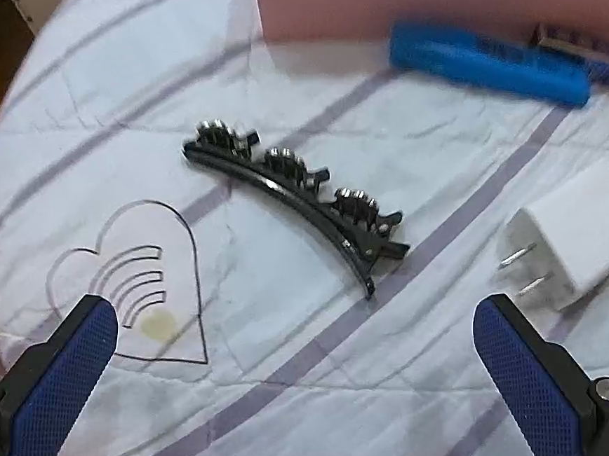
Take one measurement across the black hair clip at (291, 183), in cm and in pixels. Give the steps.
True size ≈ 8.8 cm
Edge pixels: (209, 121), (393, 261)
Size in the image = √((393 - 209)² + (261 - 121)²) = 231 px
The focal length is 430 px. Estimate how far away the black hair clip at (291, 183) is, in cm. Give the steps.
Depth = focal length × true size / size in the image = 430 × 8.8 / 231 = 16.4 cm
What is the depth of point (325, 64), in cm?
19.2
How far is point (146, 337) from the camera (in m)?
0.136
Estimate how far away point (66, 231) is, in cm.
15.8
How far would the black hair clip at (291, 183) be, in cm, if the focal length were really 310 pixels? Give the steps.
Depth = focal length × true size / size in the image = 310 × 8.8 / 231 = 11.8 cm
